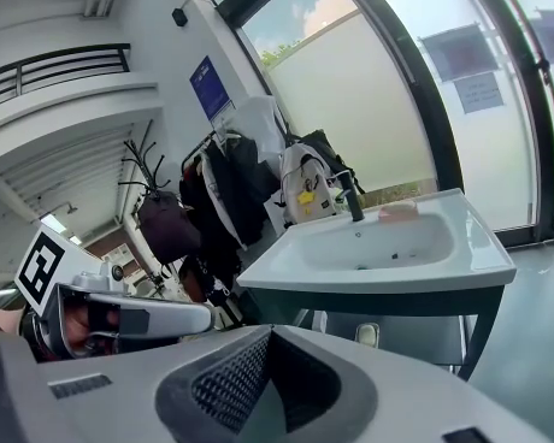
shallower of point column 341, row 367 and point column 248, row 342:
point column 341, row 367
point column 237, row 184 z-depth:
1200 mm
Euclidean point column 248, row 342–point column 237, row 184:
1188 mm
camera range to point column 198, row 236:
1092 mm
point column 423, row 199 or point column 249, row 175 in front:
point column 423, row 199
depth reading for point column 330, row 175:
916 mm
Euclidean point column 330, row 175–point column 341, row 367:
943 mm
